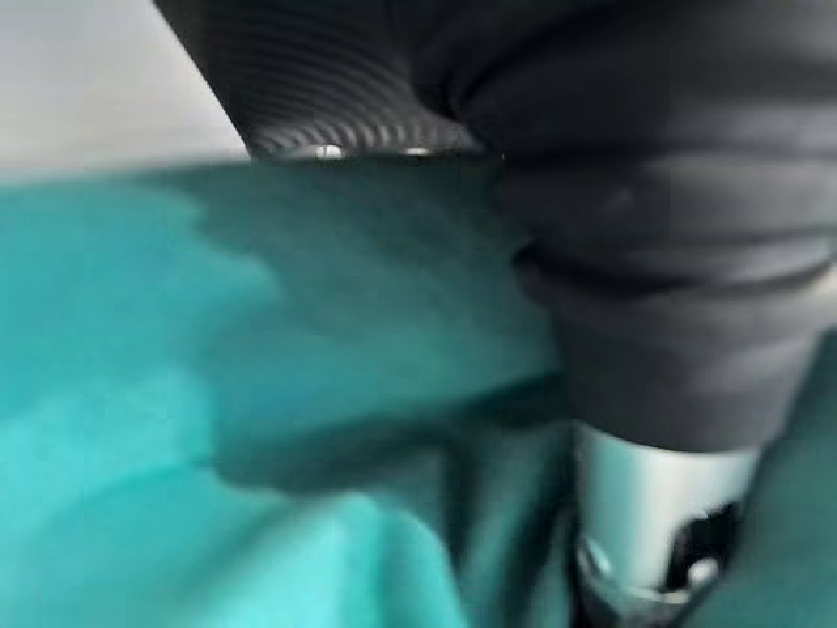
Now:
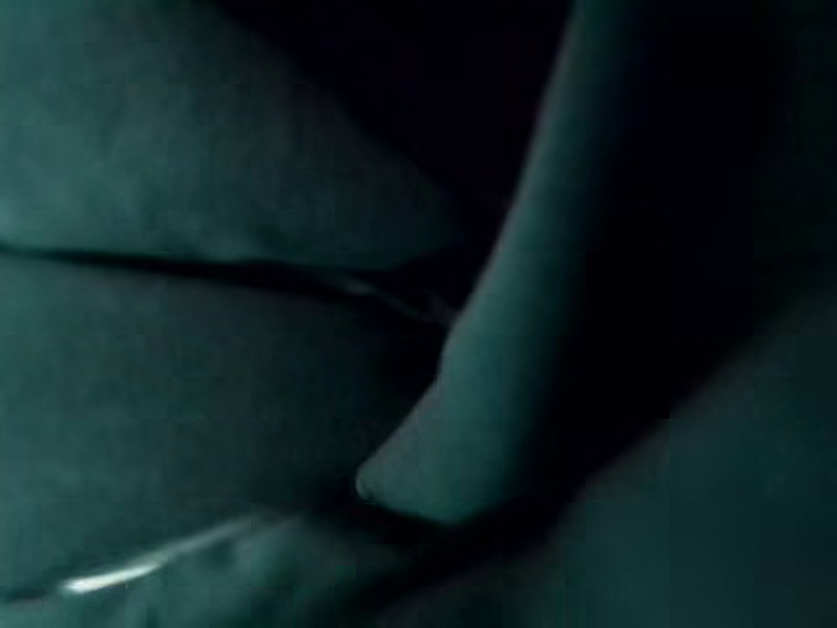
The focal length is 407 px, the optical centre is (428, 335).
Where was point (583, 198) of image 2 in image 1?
moved
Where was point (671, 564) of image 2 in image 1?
on the gripper
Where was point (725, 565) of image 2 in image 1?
on the gripper
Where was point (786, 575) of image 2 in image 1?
on the gripper
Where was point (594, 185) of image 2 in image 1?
moved
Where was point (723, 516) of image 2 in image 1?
on the gripper
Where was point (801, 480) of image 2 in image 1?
on the gripper
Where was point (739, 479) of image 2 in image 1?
on the gripper
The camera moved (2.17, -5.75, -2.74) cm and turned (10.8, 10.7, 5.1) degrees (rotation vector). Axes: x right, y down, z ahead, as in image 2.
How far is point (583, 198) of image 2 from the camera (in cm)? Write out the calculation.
Match in image 1: it moved, so can't triangulate
Depth ≈ 4.6 cm
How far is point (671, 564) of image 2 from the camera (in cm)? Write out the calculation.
Match in image 1: it moves with the camera, so can't triangulate
Depth ≈ 4.3 cm
